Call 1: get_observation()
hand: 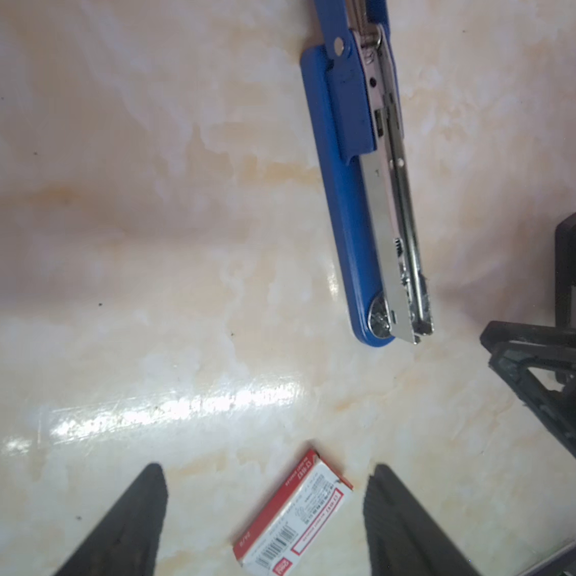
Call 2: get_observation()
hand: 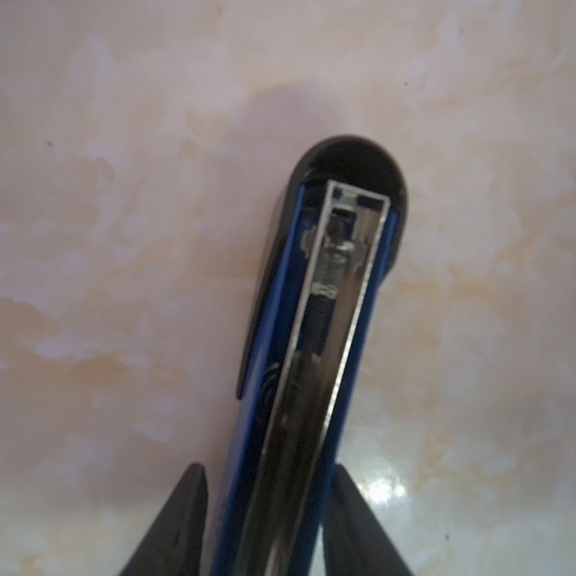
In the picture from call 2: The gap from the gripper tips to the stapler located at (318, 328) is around 5 centimeters.
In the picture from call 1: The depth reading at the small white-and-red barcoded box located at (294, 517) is 20 centimeters.
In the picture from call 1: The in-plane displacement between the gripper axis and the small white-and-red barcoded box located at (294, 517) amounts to 2 centimeters to the right and 11 centimeters down.
